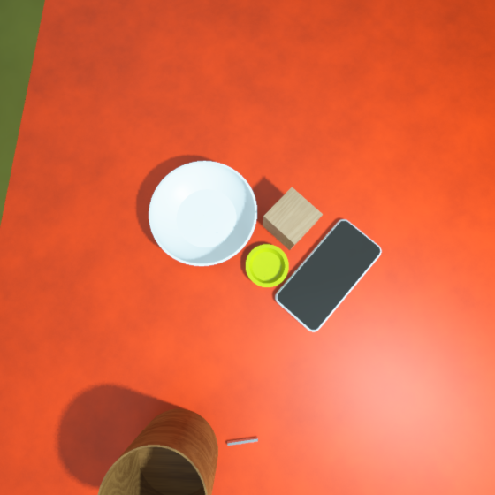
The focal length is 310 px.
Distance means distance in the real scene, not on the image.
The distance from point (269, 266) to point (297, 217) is 7.7 centimeters.
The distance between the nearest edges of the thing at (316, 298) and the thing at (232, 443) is 13.9 centimeters.
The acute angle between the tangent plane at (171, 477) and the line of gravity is 90°.
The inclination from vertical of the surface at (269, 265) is 90°.
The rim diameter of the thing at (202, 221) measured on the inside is 12.8 centimeters.
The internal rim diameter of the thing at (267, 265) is 4.5 centimeters.
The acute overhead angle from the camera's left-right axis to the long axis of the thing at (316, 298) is 48°.
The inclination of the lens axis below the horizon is 81°.
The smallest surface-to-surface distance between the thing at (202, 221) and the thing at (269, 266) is 1.6 centimeters.
